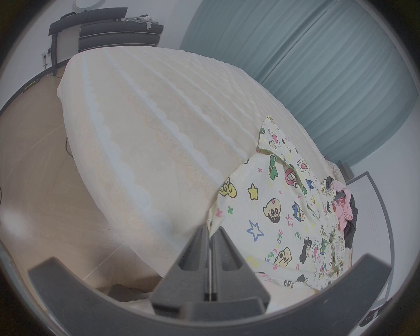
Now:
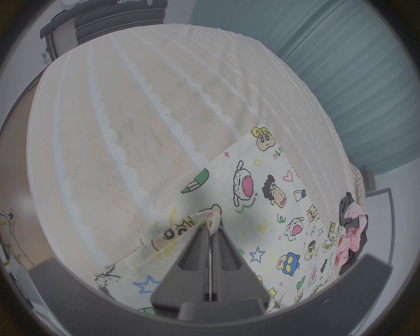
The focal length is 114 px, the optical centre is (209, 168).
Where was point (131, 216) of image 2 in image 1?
[227, 149]
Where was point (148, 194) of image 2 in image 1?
[232, 140]
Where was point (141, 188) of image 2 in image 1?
[227, 137]
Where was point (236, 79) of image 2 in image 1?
[242, 97]
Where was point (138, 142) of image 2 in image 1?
[216, 116]
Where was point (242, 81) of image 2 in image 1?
[246, 98]
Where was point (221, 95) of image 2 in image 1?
[240, 104]
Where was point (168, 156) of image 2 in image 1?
[233, 126]
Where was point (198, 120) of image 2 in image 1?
[237, 114]
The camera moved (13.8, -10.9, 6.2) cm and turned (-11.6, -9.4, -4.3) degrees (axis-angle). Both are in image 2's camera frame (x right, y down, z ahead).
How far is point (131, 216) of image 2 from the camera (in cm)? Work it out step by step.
In image 1: (227, 149)
Lens distortion: too large to triangulate
Depth by eye ≈ 9.6 cm
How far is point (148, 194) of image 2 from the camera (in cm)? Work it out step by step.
In image 1: (232, 140)
Lens distortion: too large to triangulate
Depth by eye ≈ 10.9 cm
